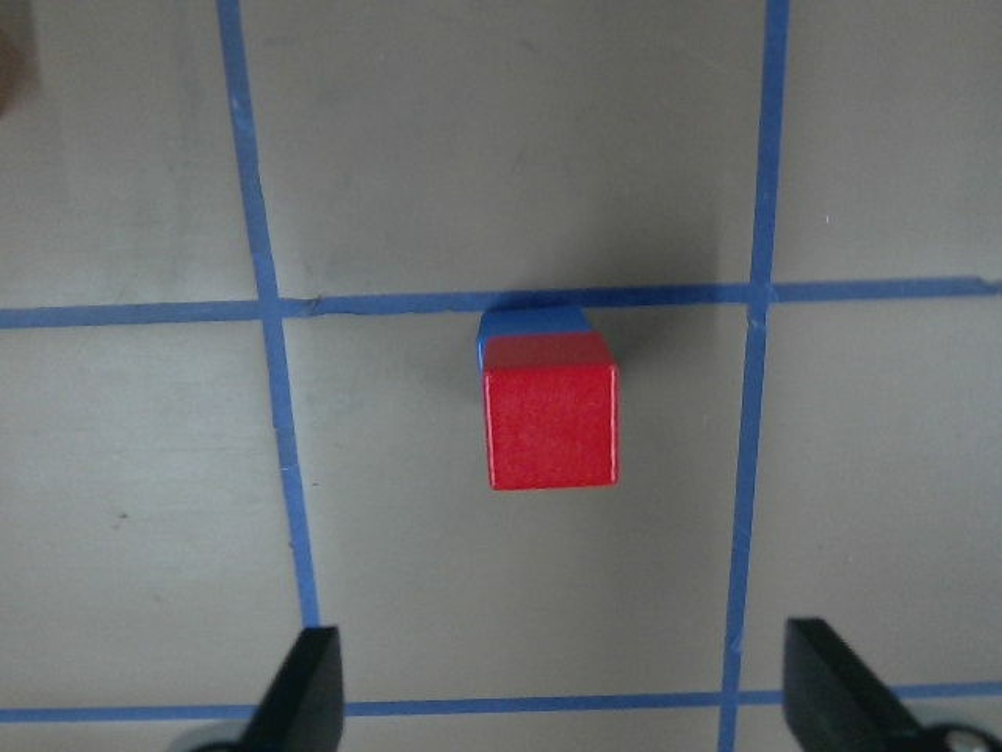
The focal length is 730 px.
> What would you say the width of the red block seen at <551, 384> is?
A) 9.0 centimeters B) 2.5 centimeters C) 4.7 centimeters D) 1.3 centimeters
C
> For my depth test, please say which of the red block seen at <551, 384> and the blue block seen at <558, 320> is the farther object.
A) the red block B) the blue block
B
